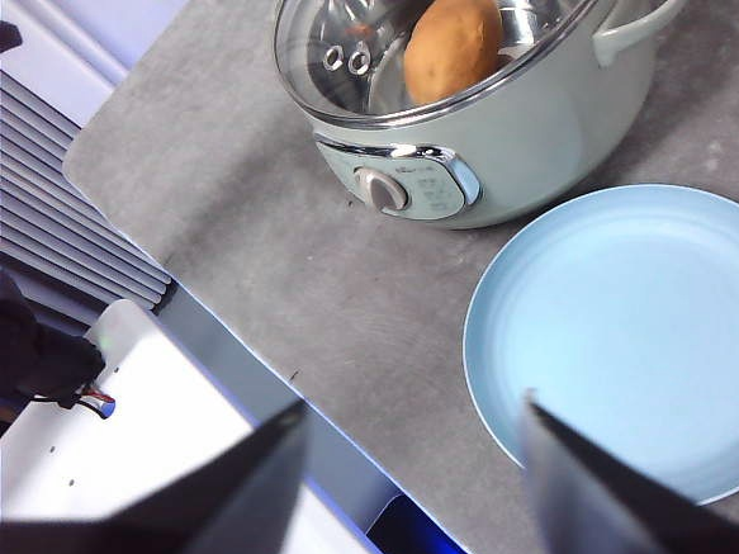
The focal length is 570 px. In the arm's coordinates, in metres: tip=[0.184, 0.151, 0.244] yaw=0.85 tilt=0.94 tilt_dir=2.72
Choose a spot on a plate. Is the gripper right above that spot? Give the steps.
Plate: pixel (647, 335)
Going straight down, the gripper lands at: (564, 539)
Gap right in the image ≈ 0.064 m
Gap up in the image ≈ 0.111 m
Image right, in the arm's axes = (cos(yaw), sin(yaw)) = (cos(0.85), sin(0.85)) = (0.660, 0.751)
Image up, in the arm's axes = (-sin(yaw), cos(yaw)) = (-0.751, 0.660)
Move = gap right × image right + gap up × image up = 0.064 × (0.660, 0.751) + 0.111 × (-0.751, 0.660) = (-0.041, 0.121) m
Goal = tip + move = (0.184, 0.151) + (-0.041, 0.121) = (0.143, 0.272) m
Length of the move = √((-0.041)² + 0.121²) = 0.128 m
Lined up (within 0.02 m)? 0.128 ≥ 0.02, so no
